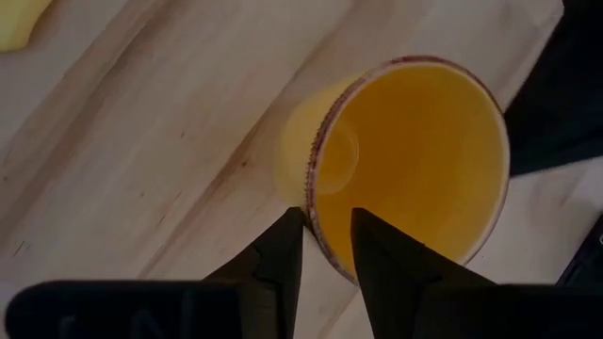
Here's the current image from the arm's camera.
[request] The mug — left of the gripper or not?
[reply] No
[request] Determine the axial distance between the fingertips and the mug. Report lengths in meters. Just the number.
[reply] 0.049
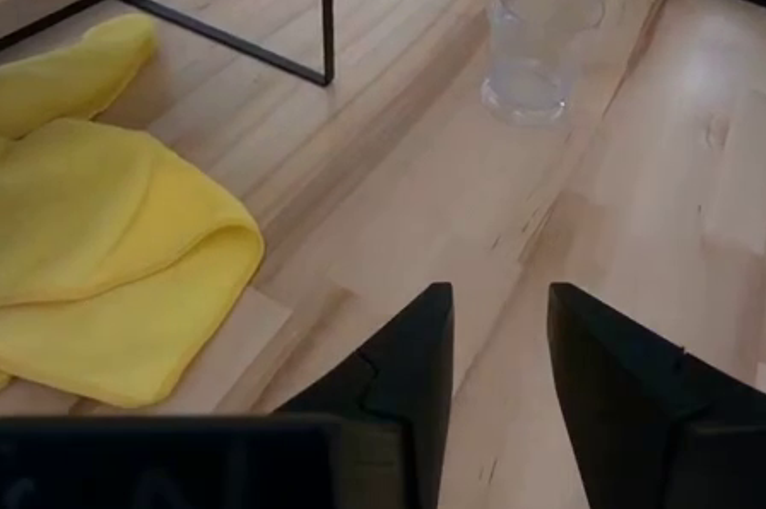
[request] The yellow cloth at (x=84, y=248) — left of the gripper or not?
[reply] Yes
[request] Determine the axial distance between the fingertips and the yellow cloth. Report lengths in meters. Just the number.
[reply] 0.148
